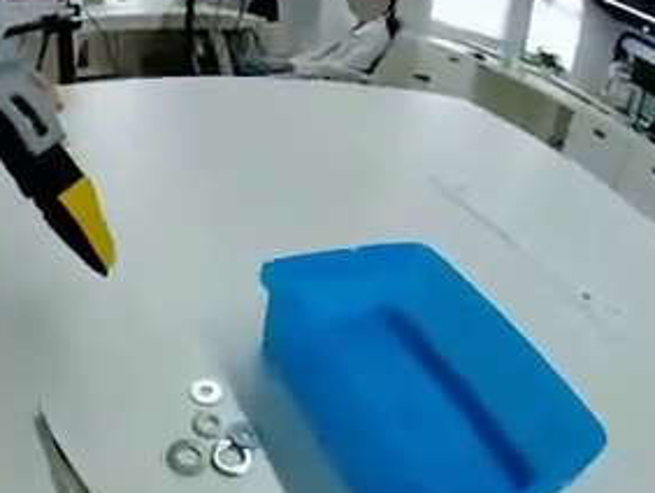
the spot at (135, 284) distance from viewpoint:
12 in
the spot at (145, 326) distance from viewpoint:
10 in
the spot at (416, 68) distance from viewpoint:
155 in
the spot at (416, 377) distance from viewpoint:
11 in
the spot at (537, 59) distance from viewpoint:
194 in
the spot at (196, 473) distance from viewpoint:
8 in
